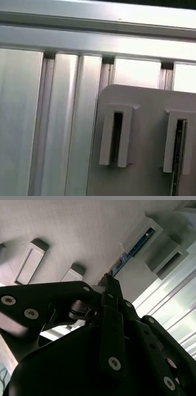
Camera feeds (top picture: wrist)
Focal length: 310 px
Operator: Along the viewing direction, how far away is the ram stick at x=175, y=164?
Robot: 17.4 centimetres or so.
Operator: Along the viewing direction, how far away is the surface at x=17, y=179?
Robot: 21.0 centimetres or so.
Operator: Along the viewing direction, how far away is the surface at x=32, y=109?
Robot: 21.3 centimetres or so.
